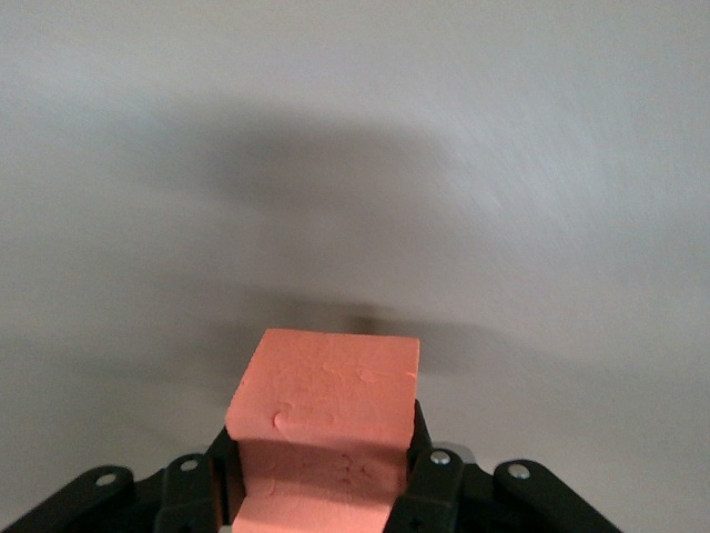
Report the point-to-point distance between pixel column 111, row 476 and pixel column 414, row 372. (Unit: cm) 9.1
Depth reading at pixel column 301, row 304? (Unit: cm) 21.9
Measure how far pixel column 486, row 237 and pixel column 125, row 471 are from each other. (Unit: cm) 16.6
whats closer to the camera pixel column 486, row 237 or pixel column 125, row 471 pixel column 125, row 471
